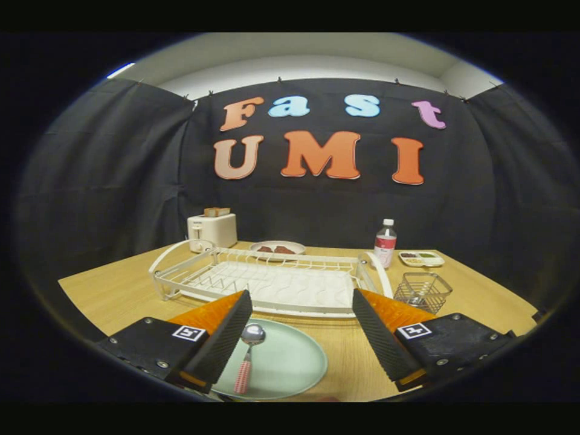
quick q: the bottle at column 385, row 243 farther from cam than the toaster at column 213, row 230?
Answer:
no
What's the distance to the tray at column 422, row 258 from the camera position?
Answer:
22.3 inches
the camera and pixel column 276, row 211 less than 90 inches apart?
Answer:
yes
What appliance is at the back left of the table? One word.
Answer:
Toaster
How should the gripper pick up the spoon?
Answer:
Grasp it gently by its patterned handle and lift it clear of the plate.
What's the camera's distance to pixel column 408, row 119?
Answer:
27.5 inches
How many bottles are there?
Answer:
One bottle
